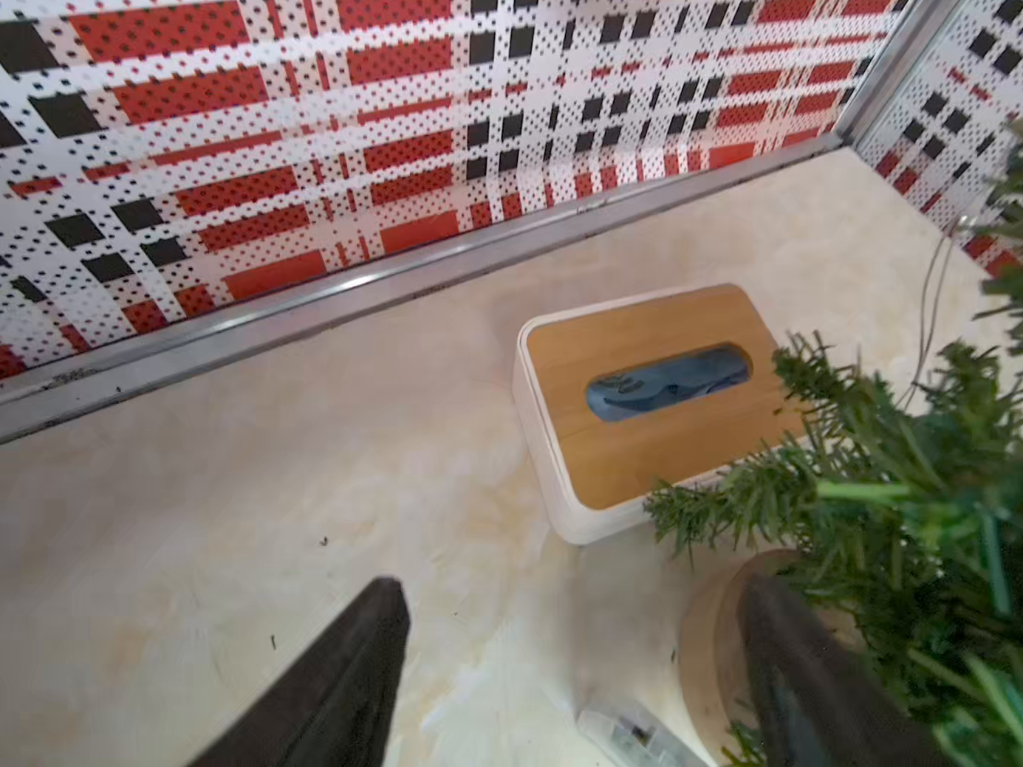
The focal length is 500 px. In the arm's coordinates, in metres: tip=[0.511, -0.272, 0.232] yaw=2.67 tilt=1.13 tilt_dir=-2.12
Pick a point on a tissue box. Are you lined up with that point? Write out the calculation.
Tissue box: at (645, 405)
Where the gripper would land, going straight down: (504, 683)
Error right in the picture ≈ 0.071 m
Error up in the picture ≈ 0.128 m
Picture right, in the arm's axes = (cos(yaw), sin(yaw)) = (cos(2.67), sin(2.67)) = (-0.891, 0.454)
Picture up, in the arm's axes = (-sin(yaw), cos(yaw)) = (-0.454, -0.891)
Move = error right × picture right + error up × picture up = 0.071 × (-0.891, 0.454) + 0.128 × (-0.454, -0.891) = (-0.121, -0.082) m
Target = tip + move = (0.511, -0.272) + (-0.121, -0.082) = (0.390, -0.354) m
Length of the move = √((-0.121)² + (-0.082)²) = 0.146 m
Lined up (within 0.02 m)? 0.146 ≥ 0.02, so no
